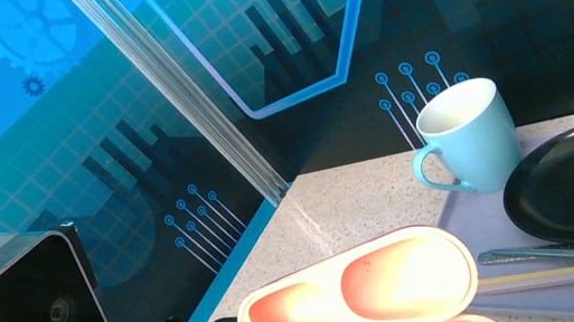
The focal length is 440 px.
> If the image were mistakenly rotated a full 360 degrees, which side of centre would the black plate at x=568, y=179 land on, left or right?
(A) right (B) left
A
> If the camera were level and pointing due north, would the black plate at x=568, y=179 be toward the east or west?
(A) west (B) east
B
